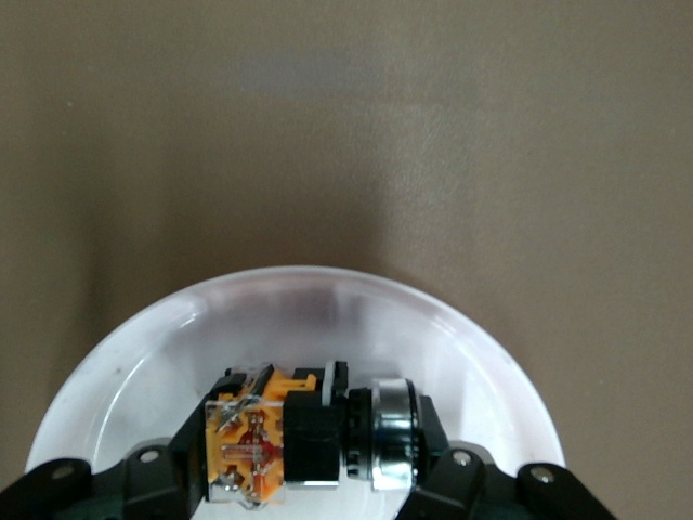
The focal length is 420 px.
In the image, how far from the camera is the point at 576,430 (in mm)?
163

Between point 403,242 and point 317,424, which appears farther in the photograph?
point 403,242

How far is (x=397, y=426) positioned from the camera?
0.12 m

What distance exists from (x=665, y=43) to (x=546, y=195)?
64 mm

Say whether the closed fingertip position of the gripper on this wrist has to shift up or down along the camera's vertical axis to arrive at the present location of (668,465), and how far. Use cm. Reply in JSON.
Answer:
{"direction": "down", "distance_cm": 2.2}

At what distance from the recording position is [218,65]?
0.14 meters

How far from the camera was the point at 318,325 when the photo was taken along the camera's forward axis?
0.478 feet

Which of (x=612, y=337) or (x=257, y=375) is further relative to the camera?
(x=612, y=337)

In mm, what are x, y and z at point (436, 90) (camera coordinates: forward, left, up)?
(142, -30, 58)

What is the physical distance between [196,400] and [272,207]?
0.238 feet

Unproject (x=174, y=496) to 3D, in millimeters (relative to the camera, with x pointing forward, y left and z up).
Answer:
(92, 38, -52)

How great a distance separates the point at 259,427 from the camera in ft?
0.40

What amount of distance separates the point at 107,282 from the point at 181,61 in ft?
0.26

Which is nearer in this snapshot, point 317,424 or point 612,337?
point 317,424

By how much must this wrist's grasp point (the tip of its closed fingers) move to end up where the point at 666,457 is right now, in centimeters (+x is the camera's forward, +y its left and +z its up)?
(0.3, -13.8, -1.9)

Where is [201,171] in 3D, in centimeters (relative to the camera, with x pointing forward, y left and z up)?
(14.2, 5.0, 3.1)

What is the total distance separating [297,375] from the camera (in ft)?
0.45

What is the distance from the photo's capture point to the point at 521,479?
103 mm

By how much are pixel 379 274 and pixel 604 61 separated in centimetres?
10.7

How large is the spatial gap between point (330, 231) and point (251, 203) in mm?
29

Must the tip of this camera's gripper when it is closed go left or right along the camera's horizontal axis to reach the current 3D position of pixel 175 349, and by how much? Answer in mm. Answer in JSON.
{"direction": "left", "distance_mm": 49}

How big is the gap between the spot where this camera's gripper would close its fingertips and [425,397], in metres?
0.04

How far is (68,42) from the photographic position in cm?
13.5

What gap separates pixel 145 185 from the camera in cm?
14.2
